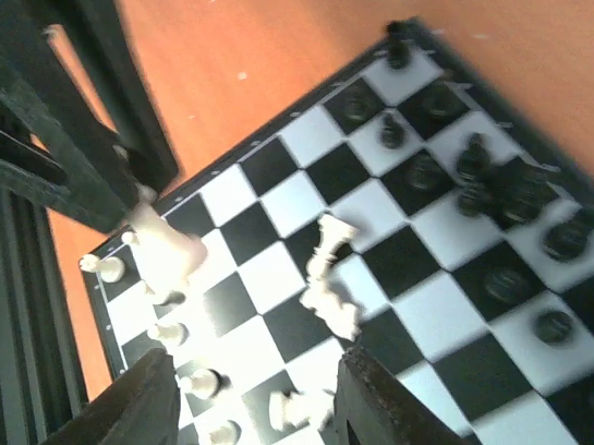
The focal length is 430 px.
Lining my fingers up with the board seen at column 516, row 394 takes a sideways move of 113 mm to the right.
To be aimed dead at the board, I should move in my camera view down.
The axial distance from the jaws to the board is 64 mm.
